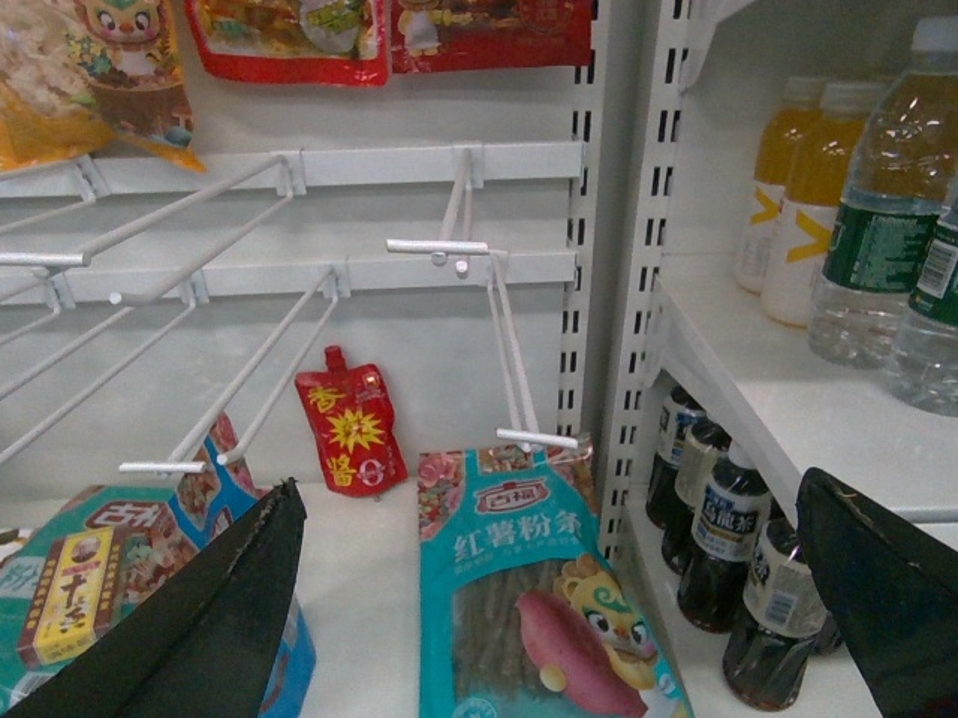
> remaining gripper advance to the teal noodle packet at pixel (533, 634), in m?
0.223 meters
